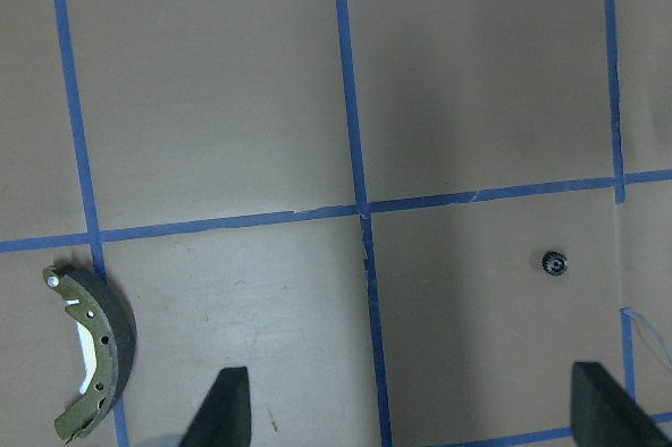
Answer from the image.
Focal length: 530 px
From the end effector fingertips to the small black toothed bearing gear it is 37.0 cm.
